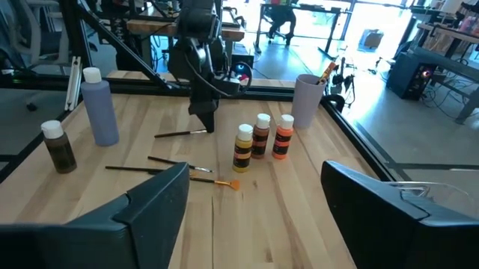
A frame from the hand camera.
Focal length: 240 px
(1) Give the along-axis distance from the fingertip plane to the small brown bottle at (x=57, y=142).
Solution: 28.4 centimetres
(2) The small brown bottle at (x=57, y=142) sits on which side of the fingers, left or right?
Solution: left
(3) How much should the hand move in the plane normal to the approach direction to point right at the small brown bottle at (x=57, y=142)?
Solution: left by 32.2 centimetres, down by 10.6 centimetres
